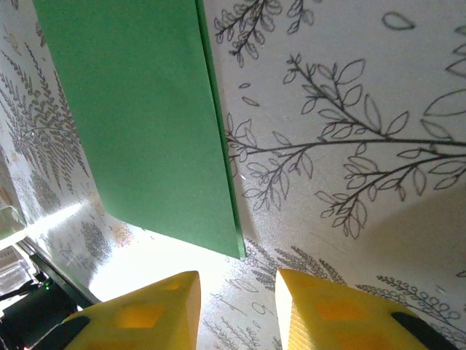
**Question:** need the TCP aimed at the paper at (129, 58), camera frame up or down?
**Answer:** Up

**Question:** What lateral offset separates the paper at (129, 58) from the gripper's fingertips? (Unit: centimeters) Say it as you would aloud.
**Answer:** Left: four centimetres

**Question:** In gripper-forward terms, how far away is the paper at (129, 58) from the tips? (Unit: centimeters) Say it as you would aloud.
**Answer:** Four centimetres

